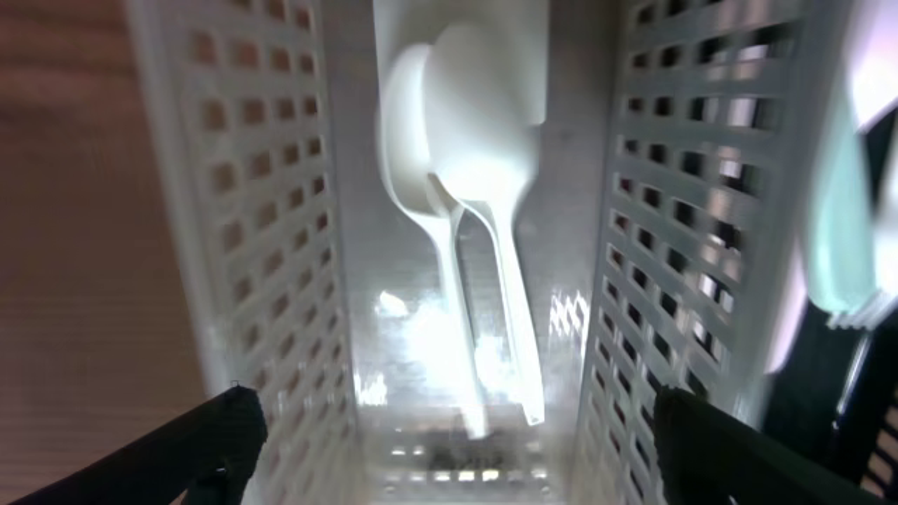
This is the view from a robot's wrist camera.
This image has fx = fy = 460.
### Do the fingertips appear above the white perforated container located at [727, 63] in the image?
No.

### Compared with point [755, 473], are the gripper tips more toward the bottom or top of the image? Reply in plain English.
The gripper tips are nearer the top of the image than point [755, 473].

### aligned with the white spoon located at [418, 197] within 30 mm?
yes

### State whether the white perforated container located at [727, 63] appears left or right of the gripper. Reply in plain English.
Right, as far as I can tell.

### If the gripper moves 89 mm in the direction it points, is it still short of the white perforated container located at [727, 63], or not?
no

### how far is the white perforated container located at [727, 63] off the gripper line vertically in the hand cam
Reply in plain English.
I'd say 65 mm up.

